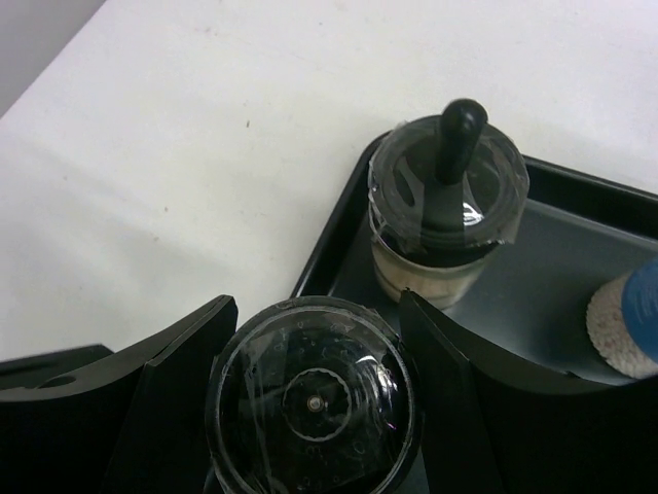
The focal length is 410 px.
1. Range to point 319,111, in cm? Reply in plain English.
The camera is 31.4 cm from point 319,111.
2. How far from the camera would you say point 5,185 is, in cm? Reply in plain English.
I'd say 32.8 cm.
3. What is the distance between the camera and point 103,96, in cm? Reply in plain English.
I'd say 35.0 cm.
